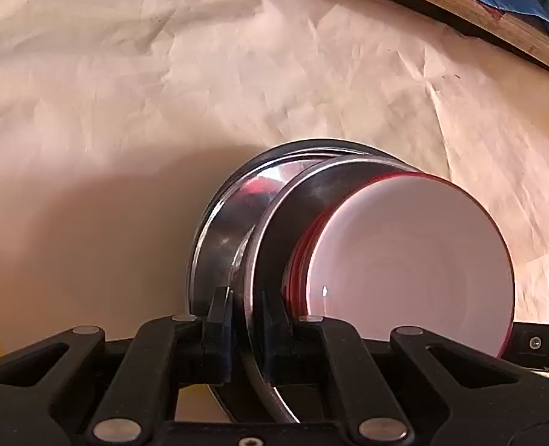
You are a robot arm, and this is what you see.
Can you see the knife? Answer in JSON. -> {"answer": false}
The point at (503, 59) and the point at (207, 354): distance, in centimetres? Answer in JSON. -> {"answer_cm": 40.6}
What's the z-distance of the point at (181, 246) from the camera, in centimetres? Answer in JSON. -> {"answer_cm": 20.3}
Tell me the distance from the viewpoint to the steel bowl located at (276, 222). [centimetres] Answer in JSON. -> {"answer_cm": 15.6}
